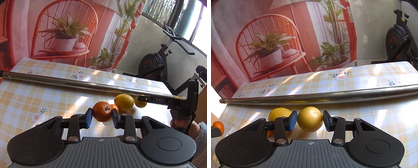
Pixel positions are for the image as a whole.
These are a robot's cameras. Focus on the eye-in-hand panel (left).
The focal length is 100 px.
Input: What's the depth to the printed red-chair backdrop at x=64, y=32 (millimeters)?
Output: approximately 460 mm
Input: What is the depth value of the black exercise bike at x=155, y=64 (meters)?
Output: approximately 1.138 m
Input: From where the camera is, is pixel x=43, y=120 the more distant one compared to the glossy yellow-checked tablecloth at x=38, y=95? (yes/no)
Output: no
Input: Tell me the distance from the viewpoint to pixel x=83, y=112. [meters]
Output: approximately 0.264 m
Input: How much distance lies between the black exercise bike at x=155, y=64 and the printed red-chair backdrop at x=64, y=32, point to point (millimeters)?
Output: approximately 1155 mm
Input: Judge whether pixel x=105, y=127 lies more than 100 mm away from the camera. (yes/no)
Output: yes
